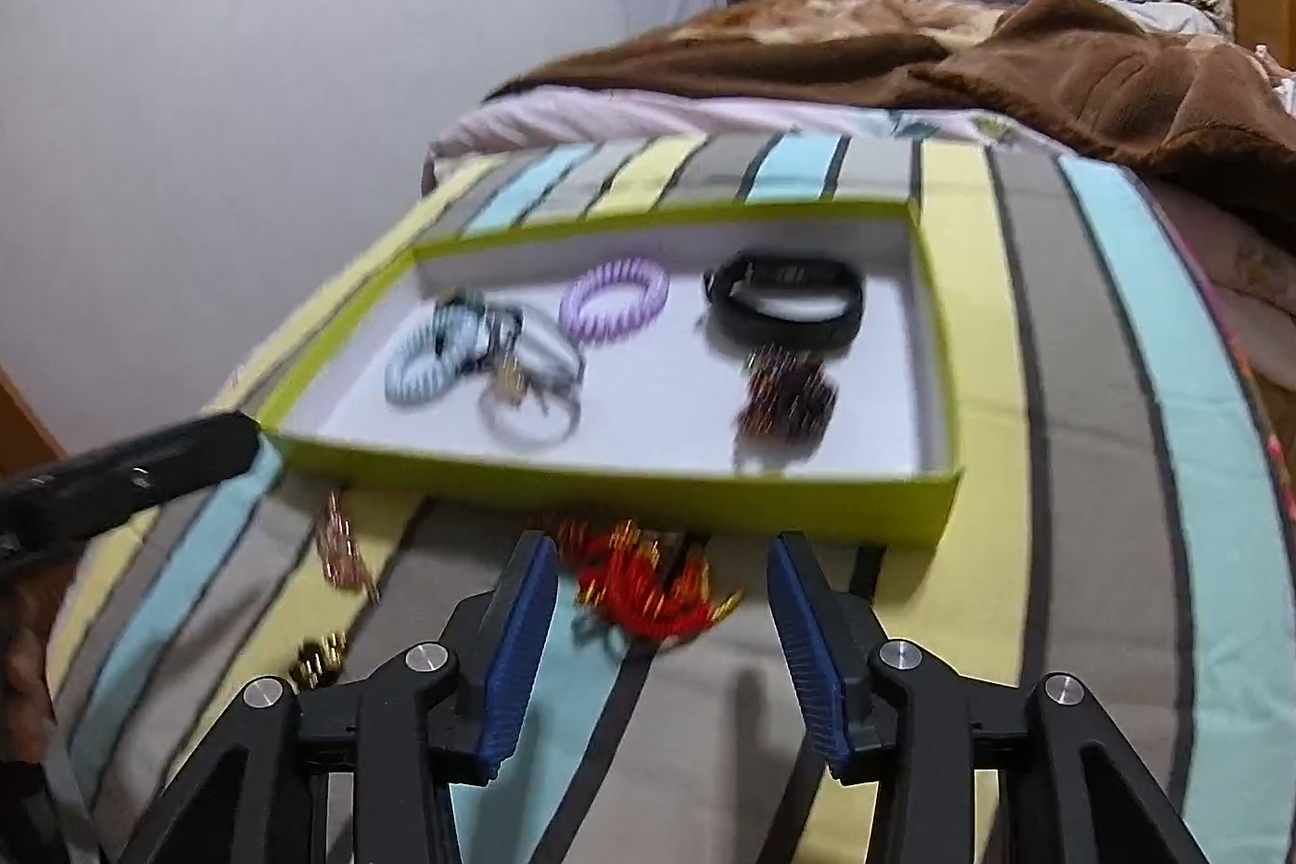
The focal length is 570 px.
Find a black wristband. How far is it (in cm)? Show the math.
Location: (772, 273)
Opposite edges: (706, 294), (863, 309)
Apparent size = √((863 − 706)² + (309 − 294)²) = 158 px
Real size ≈ 6.2 cm
Distance = focal length × real size ÷ apparent size = 570 × 6.2 ÷ 158 = 22.4 cm
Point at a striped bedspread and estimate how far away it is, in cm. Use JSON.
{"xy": [664, 830], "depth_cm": 10.8}
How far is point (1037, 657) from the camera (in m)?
0.113
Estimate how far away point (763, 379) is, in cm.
18.1
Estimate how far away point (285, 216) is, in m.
1.042
